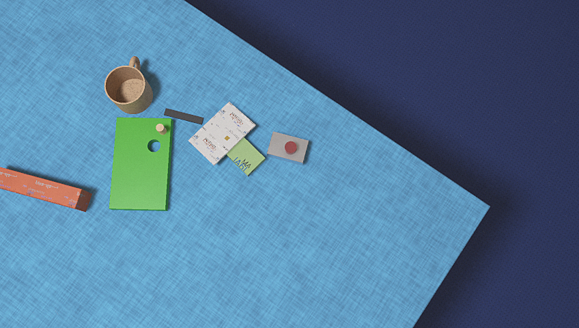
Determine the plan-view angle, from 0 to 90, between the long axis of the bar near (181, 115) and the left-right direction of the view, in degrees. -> 15
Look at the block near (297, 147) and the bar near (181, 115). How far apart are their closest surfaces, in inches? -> 5.4
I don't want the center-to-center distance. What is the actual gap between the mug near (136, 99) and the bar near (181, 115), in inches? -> 1.3
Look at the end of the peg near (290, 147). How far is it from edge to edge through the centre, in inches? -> 0.9
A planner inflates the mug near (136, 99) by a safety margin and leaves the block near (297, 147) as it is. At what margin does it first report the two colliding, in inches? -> 9.6
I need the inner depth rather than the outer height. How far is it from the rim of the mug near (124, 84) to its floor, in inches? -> 2.5
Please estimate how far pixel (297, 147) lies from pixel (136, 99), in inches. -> 12.1
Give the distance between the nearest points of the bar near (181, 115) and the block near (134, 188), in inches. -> 0.3
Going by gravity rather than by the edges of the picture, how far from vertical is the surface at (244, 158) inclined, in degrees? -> 90
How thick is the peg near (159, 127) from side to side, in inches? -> 0.6
